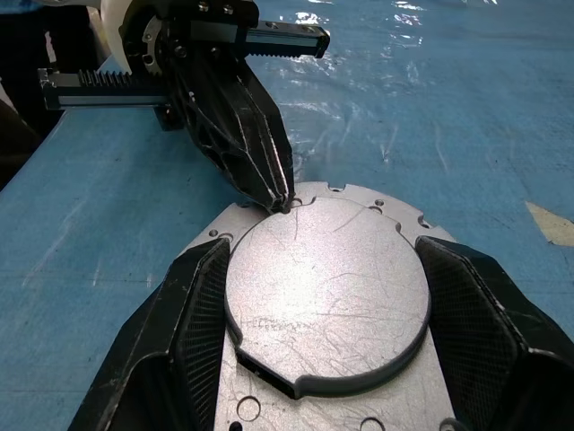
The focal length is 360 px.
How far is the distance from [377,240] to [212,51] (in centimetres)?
9.8

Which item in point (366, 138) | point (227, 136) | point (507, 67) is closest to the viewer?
point (227, 136)

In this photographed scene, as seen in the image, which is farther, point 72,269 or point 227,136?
point 72,269

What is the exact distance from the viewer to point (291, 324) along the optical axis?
0.256 feet

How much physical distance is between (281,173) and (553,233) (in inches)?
5.81

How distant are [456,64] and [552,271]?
218 millimetres

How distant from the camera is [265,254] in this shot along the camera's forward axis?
0.093 m

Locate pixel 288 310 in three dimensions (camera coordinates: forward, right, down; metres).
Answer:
(0.081, 0.001, 0.021)

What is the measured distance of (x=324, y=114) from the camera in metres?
0.240

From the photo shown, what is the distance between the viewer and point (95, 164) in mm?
202

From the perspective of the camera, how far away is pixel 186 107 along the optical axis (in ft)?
0.437

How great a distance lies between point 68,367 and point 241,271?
8.8 cm

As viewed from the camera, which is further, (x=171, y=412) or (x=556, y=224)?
(x=556, y=224)

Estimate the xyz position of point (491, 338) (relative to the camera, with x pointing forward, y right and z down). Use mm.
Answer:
(64, 38, 22)

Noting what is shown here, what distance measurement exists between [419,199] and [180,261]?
0.476ft

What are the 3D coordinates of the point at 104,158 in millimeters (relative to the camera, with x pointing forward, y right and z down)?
(206, -105, -35)

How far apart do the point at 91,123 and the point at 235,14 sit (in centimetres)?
14.6

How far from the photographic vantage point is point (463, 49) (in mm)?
324

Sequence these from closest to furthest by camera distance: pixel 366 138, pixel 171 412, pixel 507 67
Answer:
pixel 171 412
pixel 366 138
pixel 507 67

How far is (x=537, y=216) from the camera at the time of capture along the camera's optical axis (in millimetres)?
180

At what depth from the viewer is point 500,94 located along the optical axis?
0.270m

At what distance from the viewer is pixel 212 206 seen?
18.0 cm

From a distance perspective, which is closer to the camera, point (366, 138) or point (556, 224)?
point (556, 224)
